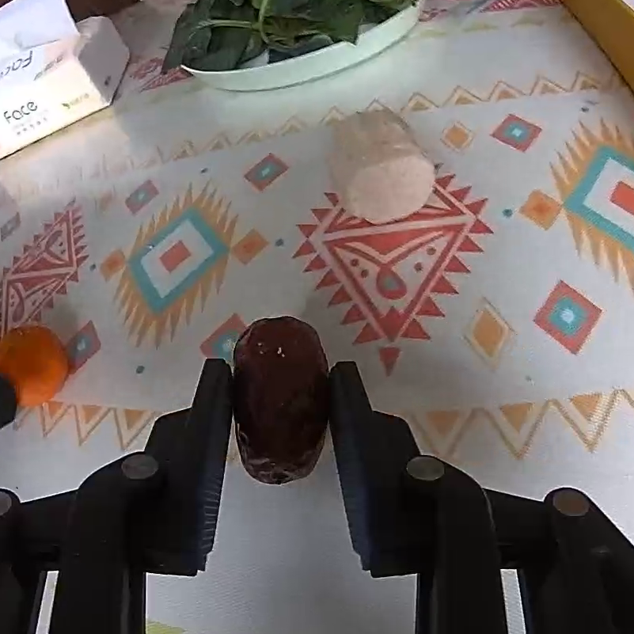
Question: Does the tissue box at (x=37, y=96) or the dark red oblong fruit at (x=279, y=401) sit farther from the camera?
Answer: tissue box

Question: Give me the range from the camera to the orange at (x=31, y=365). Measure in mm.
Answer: 167

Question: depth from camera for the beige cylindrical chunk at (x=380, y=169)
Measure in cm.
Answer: 15.9

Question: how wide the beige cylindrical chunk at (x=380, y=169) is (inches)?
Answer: 1.3

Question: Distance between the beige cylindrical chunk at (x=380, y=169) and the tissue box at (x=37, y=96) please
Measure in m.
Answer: 0.290

